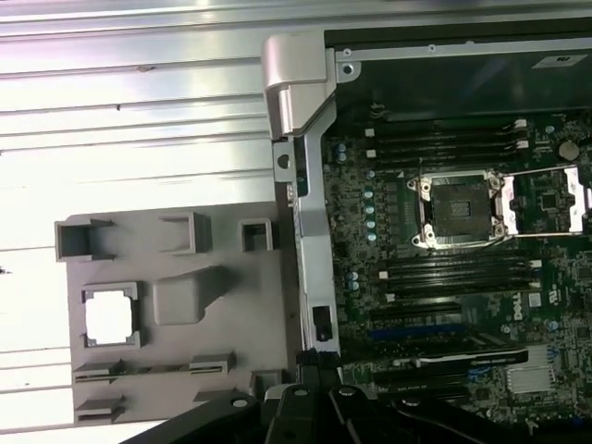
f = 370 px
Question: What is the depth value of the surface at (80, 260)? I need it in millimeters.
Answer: 326 millimeters

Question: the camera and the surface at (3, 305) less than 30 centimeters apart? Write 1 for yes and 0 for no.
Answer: 0

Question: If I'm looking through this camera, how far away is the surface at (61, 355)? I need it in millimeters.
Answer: 366 millimeters

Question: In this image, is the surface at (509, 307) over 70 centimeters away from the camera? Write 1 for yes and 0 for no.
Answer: 0

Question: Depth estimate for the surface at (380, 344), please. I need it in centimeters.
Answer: 32.8 centimeters

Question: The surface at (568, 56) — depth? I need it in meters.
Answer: 0.248 meters

